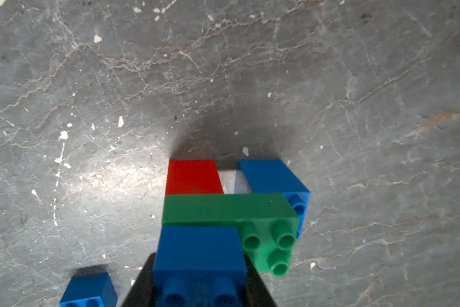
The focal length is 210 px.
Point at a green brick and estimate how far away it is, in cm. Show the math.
Position in the image: (265, 220)
Endpoints: (163, 212), (295, 238)
Span in pixels = sqrt((295 - 163)^2 + (238 - 212)^2) = 135 px
True span: about 6.0 cm
Distance = focal length * true span / span in pixels = 210 * 6.0 / 135 = 9.3 cm
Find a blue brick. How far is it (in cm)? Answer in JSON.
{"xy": [88, 303], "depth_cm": 16.1}
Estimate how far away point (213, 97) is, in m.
0.135
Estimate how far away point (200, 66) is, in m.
0.128
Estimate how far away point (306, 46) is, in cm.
12.8
